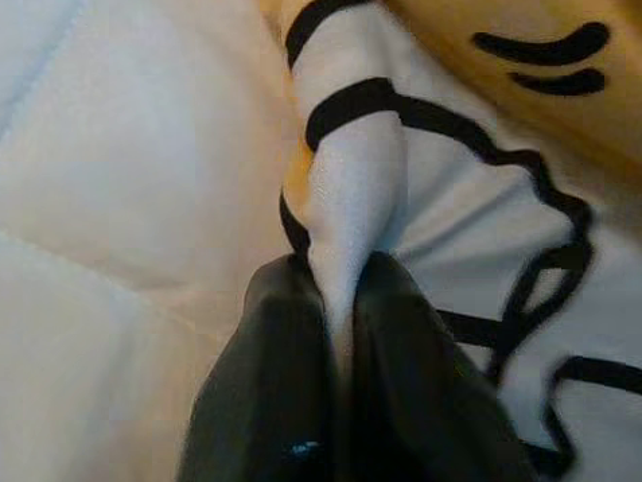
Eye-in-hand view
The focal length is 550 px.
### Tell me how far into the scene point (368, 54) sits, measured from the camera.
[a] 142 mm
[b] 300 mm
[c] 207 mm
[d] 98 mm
d

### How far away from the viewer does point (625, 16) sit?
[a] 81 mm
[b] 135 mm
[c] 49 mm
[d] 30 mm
a

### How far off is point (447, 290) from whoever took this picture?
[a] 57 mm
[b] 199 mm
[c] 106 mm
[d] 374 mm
c

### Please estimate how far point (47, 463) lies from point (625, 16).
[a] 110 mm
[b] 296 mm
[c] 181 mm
a

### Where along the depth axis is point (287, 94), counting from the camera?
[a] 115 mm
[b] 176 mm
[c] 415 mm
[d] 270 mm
a

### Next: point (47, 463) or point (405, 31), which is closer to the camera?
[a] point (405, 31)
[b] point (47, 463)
b

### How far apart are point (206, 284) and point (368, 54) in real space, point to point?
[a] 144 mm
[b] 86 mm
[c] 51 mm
c

